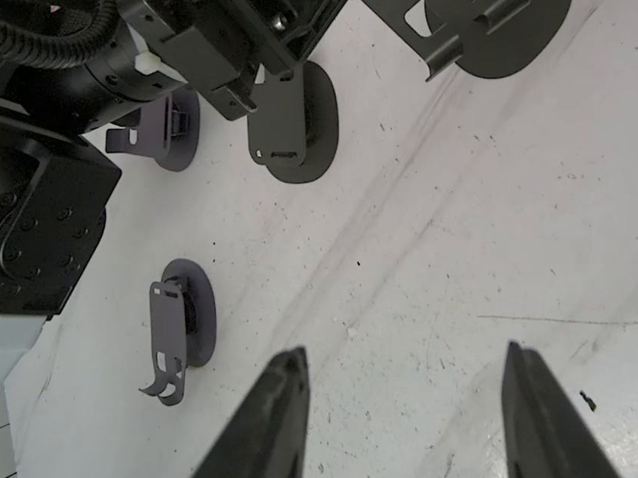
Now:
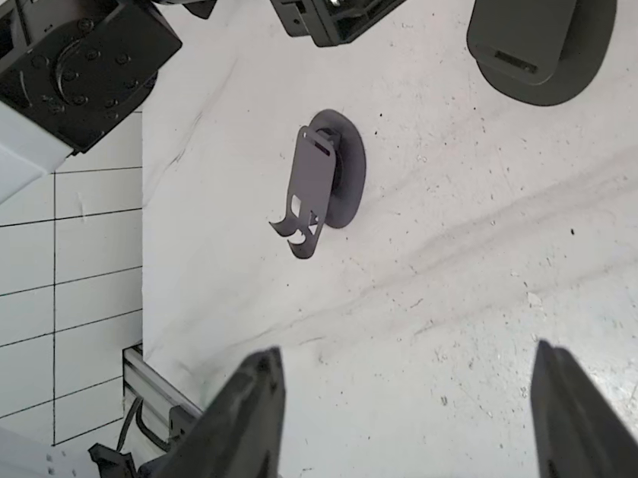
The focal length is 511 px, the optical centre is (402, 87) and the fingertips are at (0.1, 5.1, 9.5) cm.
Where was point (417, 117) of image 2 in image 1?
[240, 231]
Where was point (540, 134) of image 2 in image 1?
[320, 201]
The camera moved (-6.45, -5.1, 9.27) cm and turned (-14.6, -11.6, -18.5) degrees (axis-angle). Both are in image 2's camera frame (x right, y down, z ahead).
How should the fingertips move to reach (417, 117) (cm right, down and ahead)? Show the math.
Match in image 1: (240, 231)
Lens distortion: small
Corrected for the turn = (240, 231) rotated by (14.6, 11.6, 18.5) degrees = (336, 57)
Parallax in x = 336 - 417 = -81 px
Pixels from centre = 336 - 402 = -66 px
Depth = (focal length * move right - pixels from centre * move ahead) / parallax = (511 * (-6.45) - (-66) * 9.27) / (-81) = (-3295.95 - (-611.82)) / (-81) = -2684.13 / (-81) = 33.1 cm
Right of the camera ~ 1.0 cm
Down from the camera ~ 1.8 cm
From the fingertips = (right, down, depth) - fingertips = (1.0, 1.8, 33.1) - (0.1, 5.1, 9.5) = (0.9, -3.3, 23.6) cm
Between the fingers? no
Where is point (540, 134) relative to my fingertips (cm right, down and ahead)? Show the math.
Match in image 1: (320, 201)
Lens distortion: small
Corrected for the turn = (320, 201) rotated by (14.6, 11.6, 18.5) degrees = (413, 56)
Parallax in x = 413 - 540 = -127 px
Pixels from centre = 413 - 402 = 11 px
Depth = (focal length * move right - pixels from centre * move ahead) / parallax = (511 * (-6.45) - 11 * 9.27) / (-127) = (-3295.95 - 101.97) / (-127) = -3397.92 / (-127) = 26.8 cm
Right of the camera ~ 7.3 cm
Down from the camera ~ 2.3 cm
From the fingertips = (right, down, depth) - fingertips = (7.3, 2.3, 26.8) - (0.1, 5.1, 9.5) = (7.2, -2.8, 17.3) cm
Between the fingers? no
